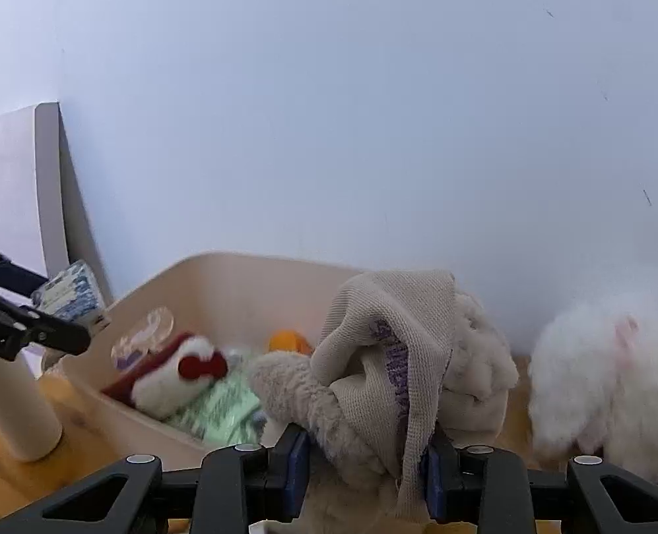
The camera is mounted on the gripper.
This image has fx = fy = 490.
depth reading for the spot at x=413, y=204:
0.446 m
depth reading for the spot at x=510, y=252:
0.424 m
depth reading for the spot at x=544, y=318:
0.437 m
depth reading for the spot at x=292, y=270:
0.440 m
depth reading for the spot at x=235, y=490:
0.077 m
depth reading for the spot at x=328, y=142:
0.453 m
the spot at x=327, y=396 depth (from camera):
0.120 m
